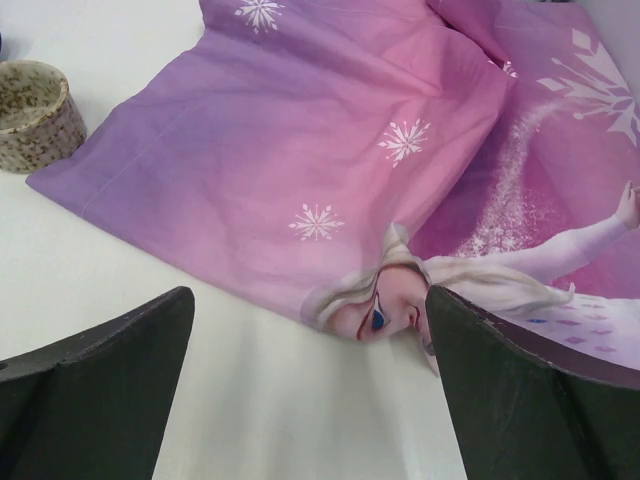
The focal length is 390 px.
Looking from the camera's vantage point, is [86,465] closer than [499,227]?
Yes

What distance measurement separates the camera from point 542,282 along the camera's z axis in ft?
0.819

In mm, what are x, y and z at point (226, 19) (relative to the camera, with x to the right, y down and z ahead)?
(-76, -183, 318)

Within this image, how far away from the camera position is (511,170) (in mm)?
289

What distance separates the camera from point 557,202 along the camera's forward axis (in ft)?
0.917

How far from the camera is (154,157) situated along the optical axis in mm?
281

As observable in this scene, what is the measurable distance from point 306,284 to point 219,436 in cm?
9.3

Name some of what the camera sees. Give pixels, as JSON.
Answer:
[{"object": "cup", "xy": [35, 116]}]

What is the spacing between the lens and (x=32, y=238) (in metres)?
0.239

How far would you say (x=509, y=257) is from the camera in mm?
258

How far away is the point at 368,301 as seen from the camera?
0.213 m

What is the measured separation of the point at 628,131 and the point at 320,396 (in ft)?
1.110

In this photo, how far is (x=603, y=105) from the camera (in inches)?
13.54

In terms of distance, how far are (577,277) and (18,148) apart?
1.215 ft

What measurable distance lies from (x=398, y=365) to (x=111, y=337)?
0.159 m

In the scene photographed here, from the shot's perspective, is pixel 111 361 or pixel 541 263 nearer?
pixel 111 361

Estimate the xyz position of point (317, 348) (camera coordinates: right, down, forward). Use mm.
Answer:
(-1, 58, 215)

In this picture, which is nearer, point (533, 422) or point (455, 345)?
point (533, 422)
